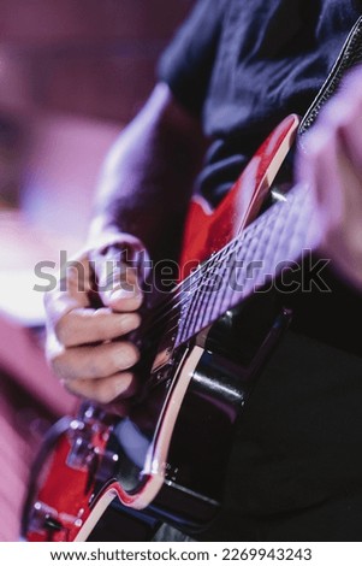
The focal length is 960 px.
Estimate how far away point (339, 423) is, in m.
0.718
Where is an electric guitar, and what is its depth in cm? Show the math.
Pixel: (185, 371)
Edges: (88, 537), (297, 118)
Apparent span = sqrt((297 - 88)^2 + (537 - 118)^2) = 468 px
Real span: about 34.5 cm
Depth = focal length * real span / apparent span = 960 * 34.5 / 468 = 70.8 cm
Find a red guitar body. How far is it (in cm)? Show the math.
Pixel: (92, 430)
Edges: (81, 538), (294, 116)
Apparent span = sqrt((294 - 81)^2 + (538 - 116)^2) = 473 px
Real span: about 37.6 cm
Depth = focal length * real span / apparent span = 960 * 37.6 / 473 = 76.3 cm
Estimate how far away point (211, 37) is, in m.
0.950
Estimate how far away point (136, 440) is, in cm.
73.1
